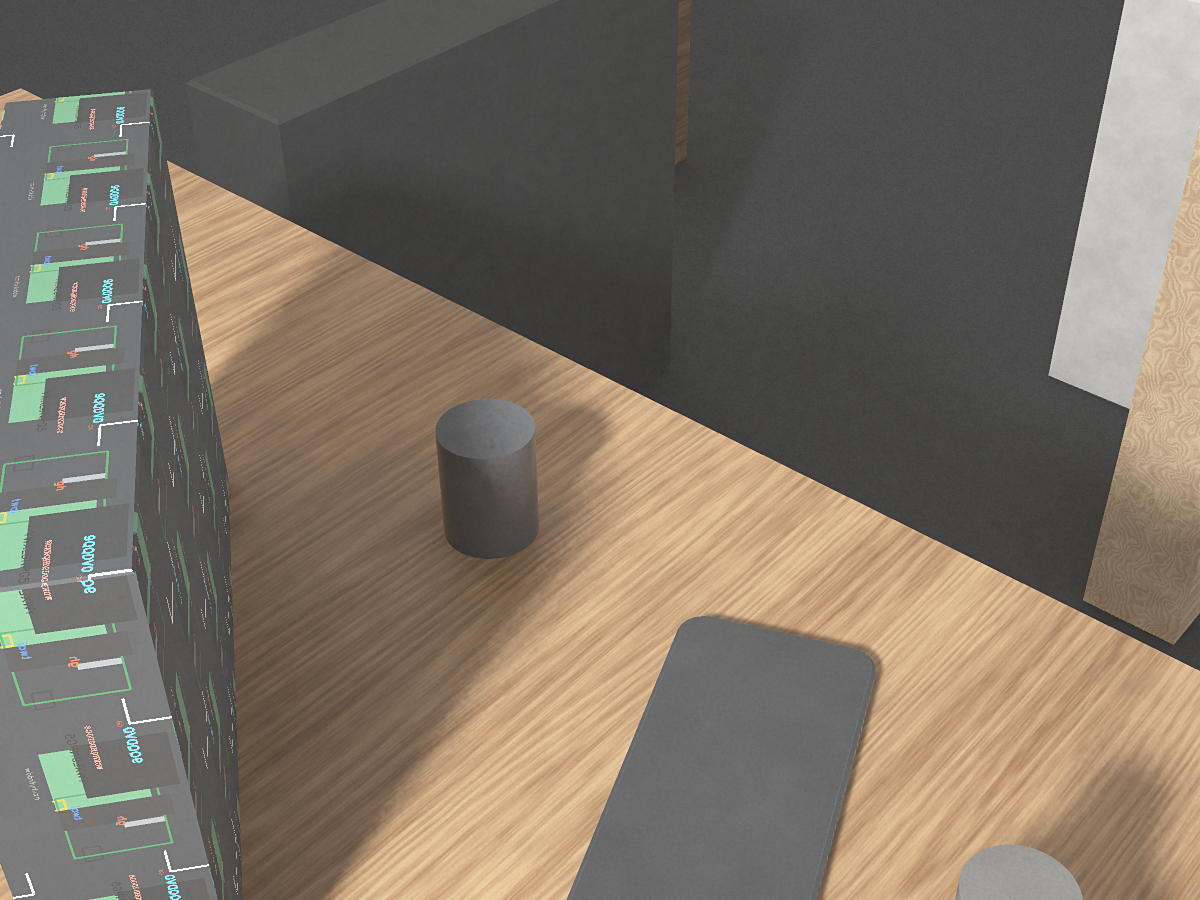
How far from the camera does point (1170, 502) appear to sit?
1.817m

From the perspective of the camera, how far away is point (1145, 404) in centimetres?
177.7

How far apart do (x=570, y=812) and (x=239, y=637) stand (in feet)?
0.516

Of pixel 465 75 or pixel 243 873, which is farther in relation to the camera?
pixel 465 75

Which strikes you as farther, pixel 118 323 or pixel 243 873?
pixel 243 873

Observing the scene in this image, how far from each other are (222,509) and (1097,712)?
35.1 cm

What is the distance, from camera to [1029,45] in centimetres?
330.4

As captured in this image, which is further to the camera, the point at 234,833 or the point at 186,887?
the point at 234,833

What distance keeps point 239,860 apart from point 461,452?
0.180 m

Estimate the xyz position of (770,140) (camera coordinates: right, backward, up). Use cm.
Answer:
(32.0, -297.2, 58.0)

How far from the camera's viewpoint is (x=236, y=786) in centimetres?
55.2

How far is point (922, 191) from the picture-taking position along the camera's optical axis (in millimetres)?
2813

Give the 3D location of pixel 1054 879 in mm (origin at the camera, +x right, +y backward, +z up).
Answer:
(113, -394, -107)

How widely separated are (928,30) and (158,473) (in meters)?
3.165

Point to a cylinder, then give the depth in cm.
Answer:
[488, 478], 63.0 cm

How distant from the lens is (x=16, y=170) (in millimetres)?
535

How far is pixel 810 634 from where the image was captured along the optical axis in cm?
62.0

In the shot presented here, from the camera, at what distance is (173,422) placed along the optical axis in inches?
19.85
